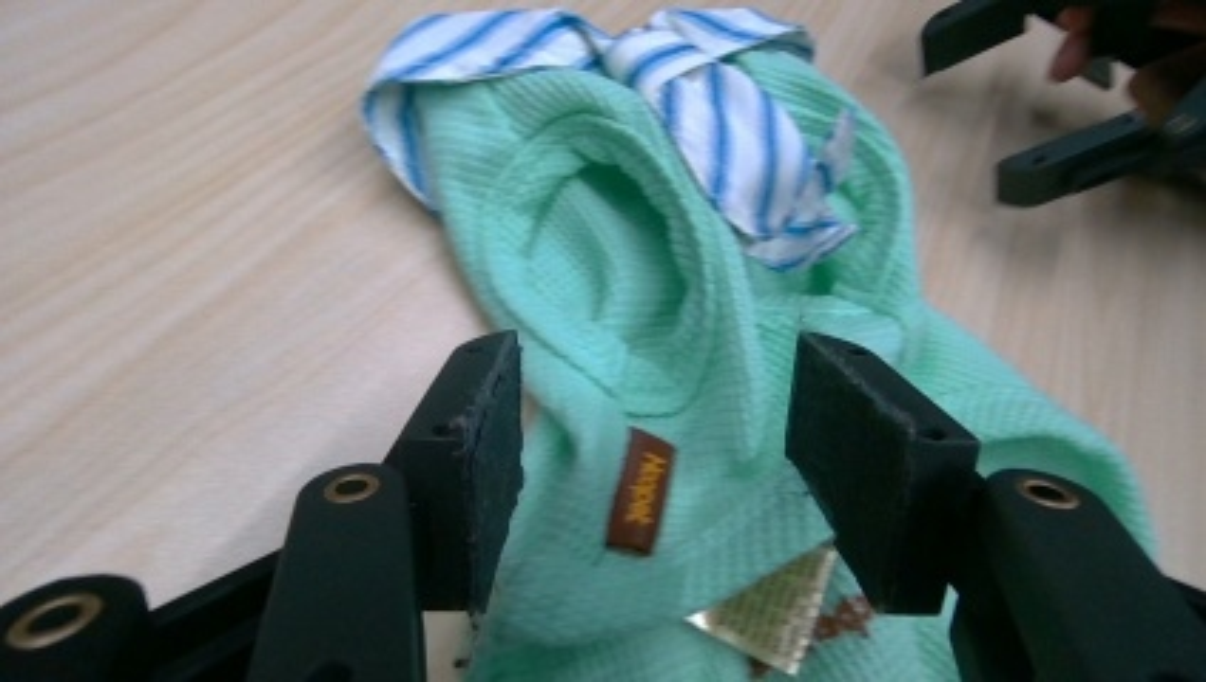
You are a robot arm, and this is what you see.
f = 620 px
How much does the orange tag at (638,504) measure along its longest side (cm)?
about 2.5cm

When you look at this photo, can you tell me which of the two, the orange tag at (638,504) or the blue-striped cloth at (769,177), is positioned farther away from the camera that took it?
the blue-striped cloth

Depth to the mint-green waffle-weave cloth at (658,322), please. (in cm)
about 15.6cm

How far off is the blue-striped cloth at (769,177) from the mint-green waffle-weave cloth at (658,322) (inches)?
about 1.8in

